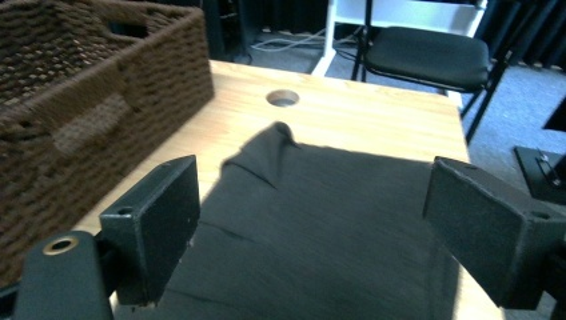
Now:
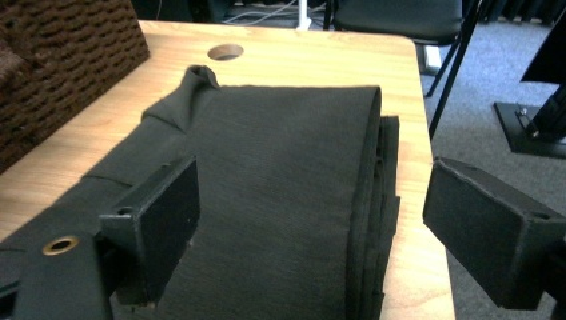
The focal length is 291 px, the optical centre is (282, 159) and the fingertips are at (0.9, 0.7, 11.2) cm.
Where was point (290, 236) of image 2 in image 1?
[374, 292]
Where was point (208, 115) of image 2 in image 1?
[294, 172]
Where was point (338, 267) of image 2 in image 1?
out of view
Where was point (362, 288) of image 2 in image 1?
out of view
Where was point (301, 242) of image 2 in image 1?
[384, 298]
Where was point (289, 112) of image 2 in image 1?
[368, 178]
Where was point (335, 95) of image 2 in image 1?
[409, 167]
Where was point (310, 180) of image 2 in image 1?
[391, 244]
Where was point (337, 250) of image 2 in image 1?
[416, 309]
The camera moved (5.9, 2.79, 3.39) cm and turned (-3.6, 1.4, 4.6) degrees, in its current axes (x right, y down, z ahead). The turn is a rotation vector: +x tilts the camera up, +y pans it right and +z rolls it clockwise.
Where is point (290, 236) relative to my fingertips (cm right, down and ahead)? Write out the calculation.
In image 1: (374, 292)
Lens distortion: small
Corrected for the turn = (374, 292) rotated by (3.6, -1.4, -4.6) degrees = (373, 262)
Disparity in x = 373 − 290 = 83 px
Pixels from centre = 373 − 282 = 91 px
Depth = (focal length × move right − pixels from centre × move ahead) ÷ disparity = (291 × 5.9 − 91 × 3.39) ÷ 83 = (1716.9 − 308.49) ÷ 83 = 1408.41 ÷ 83 = 17.0 cm
Right of the camera = (x − centre x) × depth ÷ focal length = (290 − 282) × 17.0 ÷ 291 = 0.5 cm
Down from the camera = (y − centre y) × depth ÷ focal length = (236 − 159) × 17.0 ÷ 291 = 4.5 cm
From the fingertips = (right, down, depth) − fingertips = (0.5, 4.5, 17.0) − (0.9, 0.7, 11.2) = (-0.4, 3.8, 5.8) cm
Between the fingers? no
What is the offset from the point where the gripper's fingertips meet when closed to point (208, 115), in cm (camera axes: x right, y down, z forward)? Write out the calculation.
In image 1: (294, 172)
Lens distortion: small
Corrected for the turn = (294, 172) rotated by (3.6, -1.4, -4.6) degrees = (287, 153)
Disparity in x = 287 − 208 = 79 px
Pixels from centre = 287 − 282 = 5 px
Depth = (focal length × move right − pixels from centre × move ahead) ÷ disparity = (291 × 5.9 − 5 × 3.39) ÷ 79 = (1716.9 − 16.95) ÷ 79 = 1699.95 ÷ 79 = 21.5 cm
Right of the camera = (x − centre x) × depth ÷ focal length = (208 − 282) × 21.5 ÷ 291 = -5.5 cm
Down from the camera = (y − centre y) × depth ÷ focal length = (115 − 159) × 21.5 ÷ 291 = -3.3 cm
From the fingertips = (right, down, depth) − fingertips = (-5.5, -3.3, 21.5) − (0.9, 0.7, 11.2) = (-6.4, -4.0, 10.3) cm
Between the fingers? no
